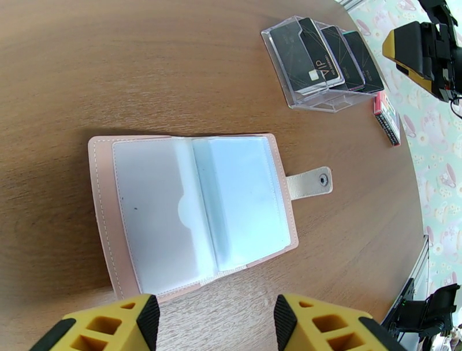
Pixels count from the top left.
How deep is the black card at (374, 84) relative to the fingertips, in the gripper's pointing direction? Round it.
The black card at (374, 84) is 0.19 metres ahead.
